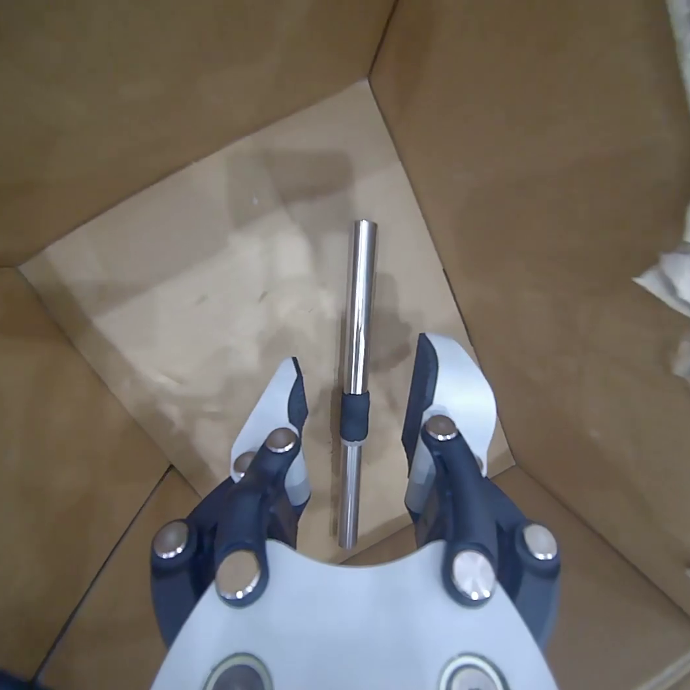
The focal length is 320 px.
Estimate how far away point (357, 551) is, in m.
0.25
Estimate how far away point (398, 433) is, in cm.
22.6
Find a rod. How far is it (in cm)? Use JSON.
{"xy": [363, 238], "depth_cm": 17.3}
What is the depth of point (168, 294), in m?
0.17
